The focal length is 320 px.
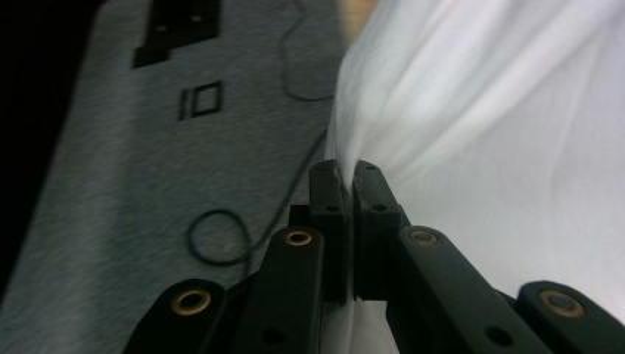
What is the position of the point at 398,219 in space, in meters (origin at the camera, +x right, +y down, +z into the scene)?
(0.021, 0.010, 0.079)

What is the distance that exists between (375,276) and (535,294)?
0.117 feet

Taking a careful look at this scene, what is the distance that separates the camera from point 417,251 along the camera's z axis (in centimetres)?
6.8

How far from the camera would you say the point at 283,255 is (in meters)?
0.068

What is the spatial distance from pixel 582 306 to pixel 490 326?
0.021 metres

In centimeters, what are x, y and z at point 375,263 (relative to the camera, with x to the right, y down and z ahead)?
(1.6, 2.2, 8.2)

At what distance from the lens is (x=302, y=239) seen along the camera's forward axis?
0.248ft

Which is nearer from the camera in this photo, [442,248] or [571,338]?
[571,338]

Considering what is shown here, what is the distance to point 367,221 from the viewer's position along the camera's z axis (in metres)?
0.079

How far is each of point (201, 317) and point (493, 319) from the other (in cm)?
4.8

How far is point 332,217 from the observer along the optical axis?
0.263 feet

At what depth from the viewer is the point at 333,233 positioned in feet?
0.267

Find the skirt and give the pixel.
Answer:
(478, 111)

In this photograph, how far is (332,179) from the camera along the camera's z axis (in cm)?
9.9

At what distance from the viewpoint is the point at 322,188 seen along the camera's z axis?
94 millimetres

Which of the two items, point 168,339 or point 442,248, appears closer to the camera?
point 168,339
